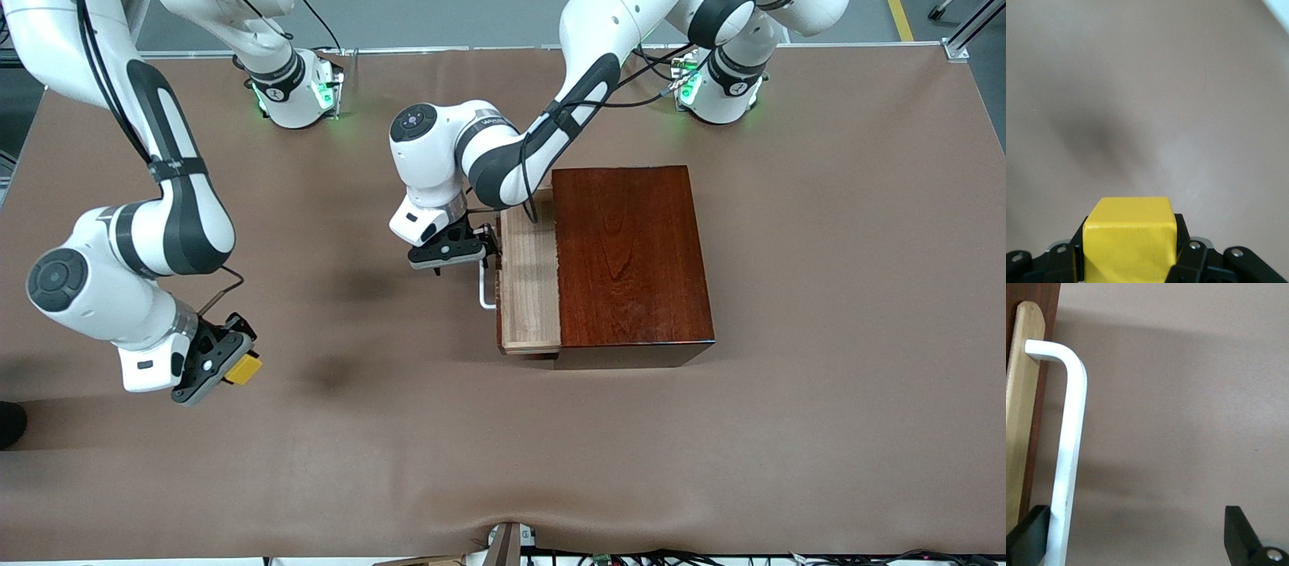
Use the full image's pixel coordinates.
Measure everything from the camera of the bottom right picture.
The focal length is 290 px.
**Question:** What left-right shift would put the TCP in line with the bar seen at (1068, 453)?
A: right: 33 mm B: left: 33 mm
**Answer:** B

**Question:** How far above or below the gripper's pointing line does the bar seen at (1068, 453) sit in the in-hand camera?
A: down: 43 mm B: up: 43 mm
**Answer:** B

